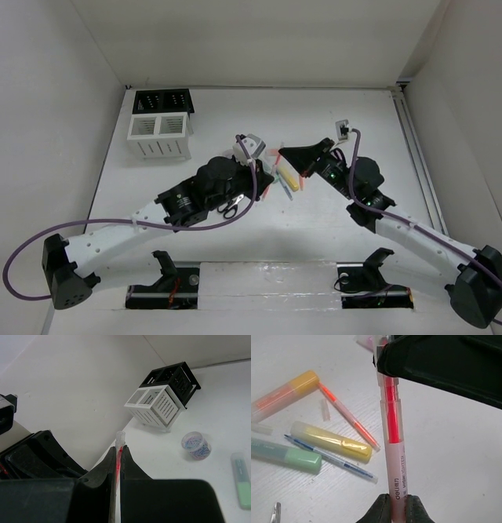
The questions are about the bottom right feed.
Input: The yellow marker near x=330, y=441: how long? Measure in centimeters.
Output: 11.9
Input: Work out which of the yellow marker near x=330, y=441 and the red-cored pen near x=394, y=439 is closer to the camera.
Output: red-cored pen
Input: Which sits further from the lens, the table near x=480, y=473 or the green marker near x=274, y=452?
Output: table
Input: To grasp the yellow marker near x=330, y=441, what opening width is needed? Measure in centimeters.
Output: 2.7
